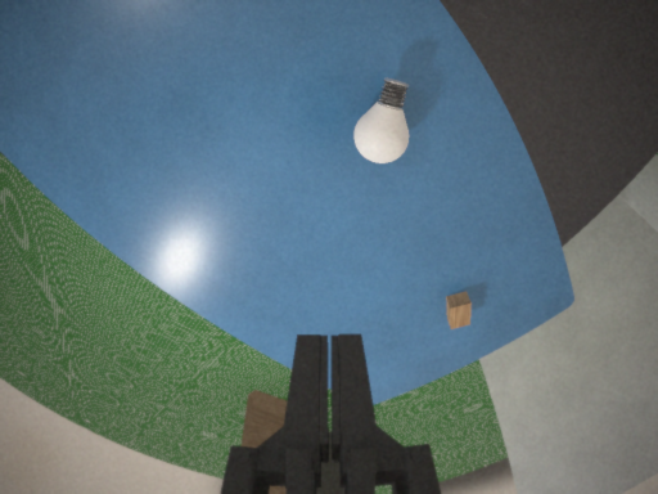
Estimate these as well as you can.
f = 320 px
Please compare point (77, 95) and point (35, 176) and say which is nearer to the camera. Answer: point (77, 95)
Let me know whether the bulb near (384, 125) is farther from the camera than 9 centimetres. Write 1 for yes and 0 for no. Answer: 1
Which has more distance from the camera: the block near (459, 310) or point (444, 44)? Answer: the block near (459, 310)
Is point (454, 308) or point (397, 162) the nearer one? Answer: point (397, 162)
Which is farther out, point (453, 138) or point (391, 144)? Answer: point (453, 138)
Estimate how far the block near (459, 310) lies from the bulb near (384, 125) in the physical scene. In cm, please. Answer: 17.8 centimetres
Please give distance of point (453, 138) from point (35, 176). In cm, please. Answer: 32.0 centimetres
